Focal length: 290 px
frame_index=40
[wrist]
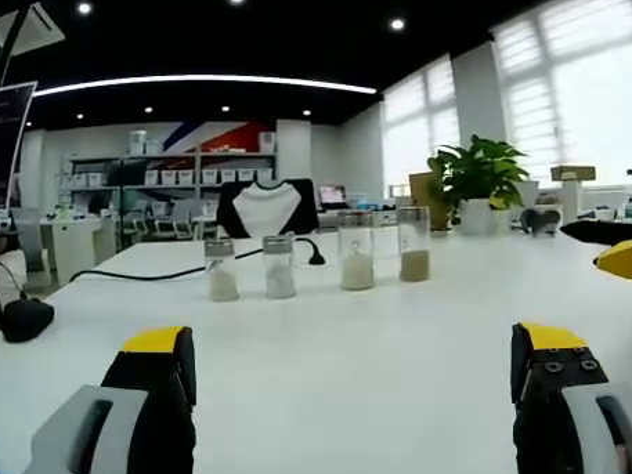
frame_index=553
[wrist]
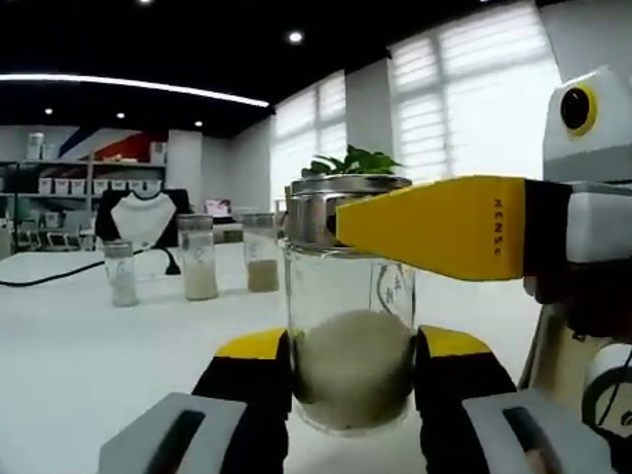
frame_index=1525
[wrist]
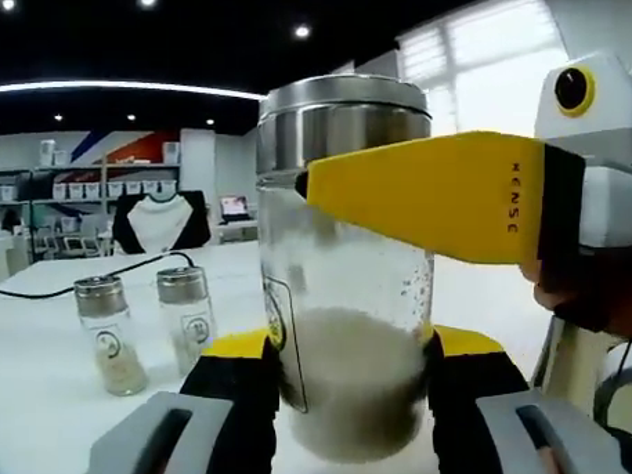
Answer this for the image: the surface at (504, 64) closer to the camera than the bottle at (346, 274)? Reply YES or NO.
NO

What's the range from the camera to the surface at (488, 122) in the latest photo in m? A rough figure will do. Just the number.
1.9

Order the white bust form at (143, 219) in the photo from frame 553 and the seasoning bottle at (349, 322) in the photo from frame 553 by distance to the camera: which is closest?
seasoning bottle

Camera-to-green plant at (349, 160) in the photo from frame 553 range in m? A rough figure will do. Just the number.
1.0

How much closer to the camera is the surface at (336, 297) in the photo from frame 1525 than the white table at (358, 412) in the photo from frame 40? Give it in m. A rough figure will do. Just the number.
0.1

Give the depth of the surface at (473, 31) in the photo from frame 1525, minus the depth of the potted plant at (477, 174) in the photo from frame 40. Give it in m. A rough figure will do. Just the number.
0.9

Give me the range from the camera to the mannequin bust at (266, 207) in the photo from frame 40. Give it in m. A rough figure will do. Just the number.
1.3

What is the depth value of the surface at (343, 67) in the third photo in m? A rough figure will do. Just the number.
3.1

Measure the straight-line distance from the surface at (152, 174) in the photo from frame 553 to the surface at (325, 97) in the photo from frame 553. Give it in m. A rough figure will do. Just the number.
3.2

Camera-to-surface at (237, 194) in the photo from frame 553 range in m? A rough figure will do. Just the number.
5.3

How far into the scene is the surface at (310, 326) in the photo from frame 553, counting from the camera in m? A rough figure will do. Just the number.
0.1

